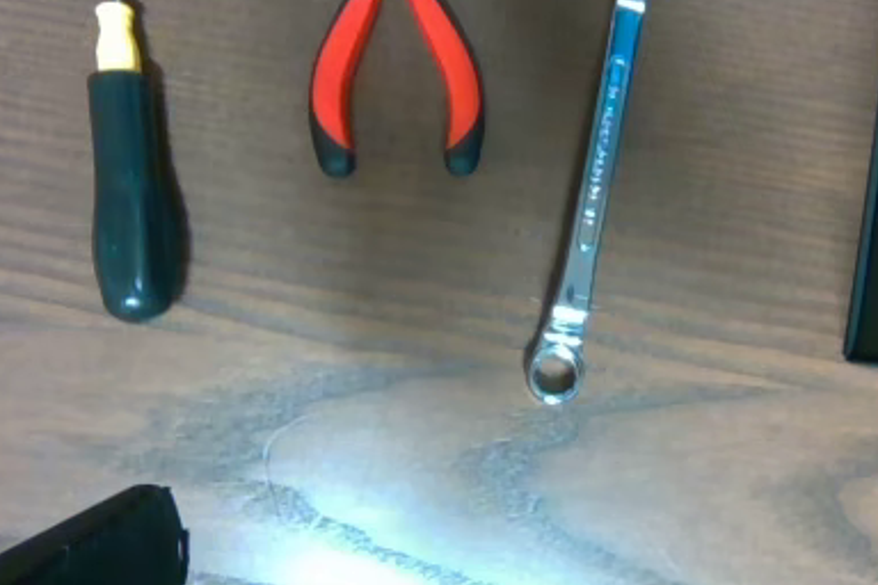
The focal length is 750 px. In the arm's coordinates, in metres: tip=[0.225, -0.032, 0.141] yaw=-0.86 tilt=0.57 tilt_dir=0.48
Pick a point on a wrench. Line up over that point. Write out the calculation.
Wrench: pixel (554, 355)
Going straight down, the gripper lands at: (477, 416)
Error right in the image ≈ 0.025 m
Error up in the image ≈ 0.020 m
Image right, in the arm's axes = (cos(yaw), sin(yaw)) = (cos(-0.86), sin(-0.86)) = (0.652, -0.758)
Image up, in the arm's axes = (-sin(yaw), cos(yaw)) = (0.758, 0.652)
Move = error right * image right + error up * image up = 0.025 * (0.652, -0.758) + 0.020 * (0.758, 0.652) = (0.031, -0.006) m
Goal = tip + move = (0.225, -0.032) + (0.031, -0.006) = (0.256, -0.038) m
Distance to move = sqrt(0.031^2 + (-0.006)^2) = 0.032 m
Lined up before the move (within 0.02 m)? 0.032 >= 0.02, so no
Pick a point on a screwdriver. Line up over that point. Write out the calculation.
Screwdriver: pixel (138, 206)
Going straight down, the gripper lands at: (477, 416)
Error right in the image ≈ -0.102 m
Error up in the image ≈ 0.063 m
Image right, in the arm's axes = (cos(yaw), sin(yaw)) = (cos(-0.86), sin(-0.86)) = (0.652, -0.758)
Image up, in the arm's axes = (-sin(yaw), cos(yaw)) = (0.758, 0.652)
Move = error right * image right + error up * image up = -0.102 * (0.652, -0.758) + 0.063 * (0.758, 0.652) = (-0.019, 0.118) m
Goal = tip + move = (0.225, -0.032) + (-0.019, 0.118) = (0.206, 0.086) m
Distance to move = sqrt((-0.019)^2 + 0.118^2) = 0.120 m
Lined up before the move (within 0.02 m)? 0.120 >= 0.02, so no
